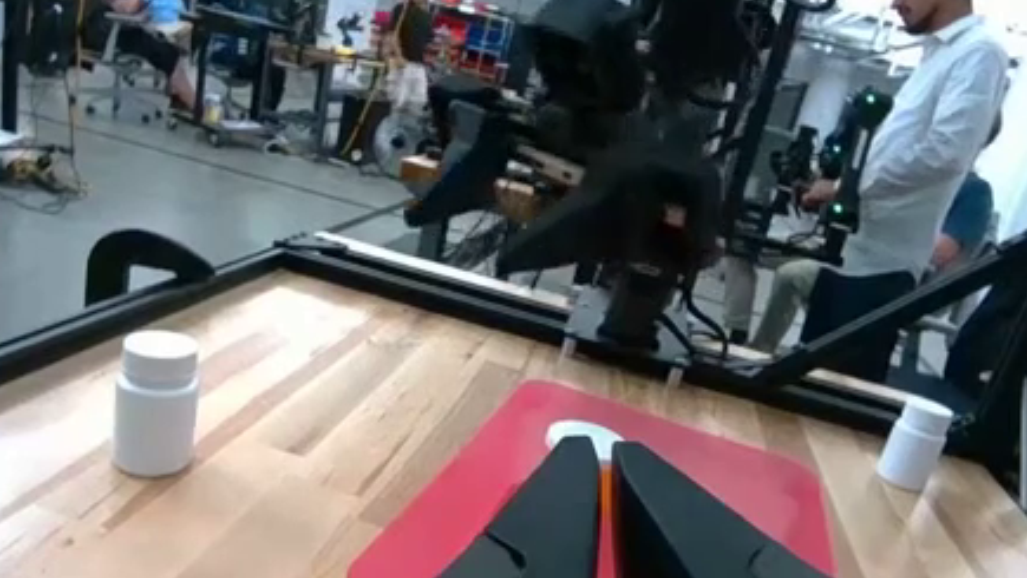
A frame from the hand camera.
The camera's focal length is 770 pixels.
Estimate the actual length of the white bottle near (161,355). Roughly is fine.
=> 8 centimetres
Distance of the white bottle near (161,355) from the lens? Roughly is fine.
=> 39 centimetres
